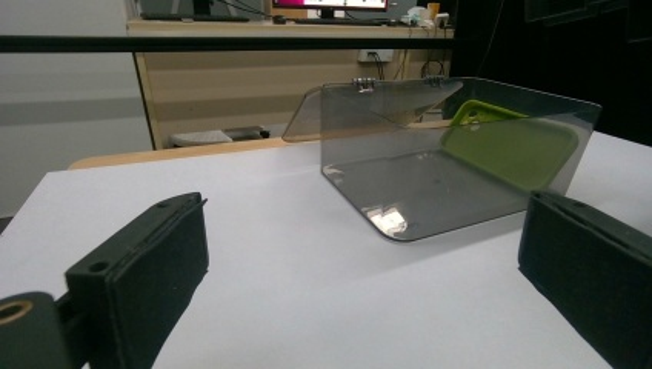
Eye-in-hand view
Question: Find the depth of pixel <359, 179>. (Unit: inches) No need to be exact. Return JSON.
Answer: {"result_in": 12}

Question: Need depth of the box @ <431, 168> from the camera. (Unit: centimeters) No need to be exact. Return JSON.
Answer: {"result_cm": 25}

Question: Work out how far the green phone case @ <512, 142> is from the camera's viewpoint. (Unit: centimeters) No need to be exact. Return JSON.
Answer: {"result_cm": 27}

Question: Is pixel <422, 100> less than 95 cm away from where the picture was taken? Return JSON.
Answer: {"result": true}

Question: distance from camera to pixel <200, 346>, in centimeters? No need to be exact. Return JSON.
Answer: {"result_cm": 18}

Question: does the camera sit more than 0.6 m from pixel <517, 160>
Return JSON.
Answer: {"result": false}

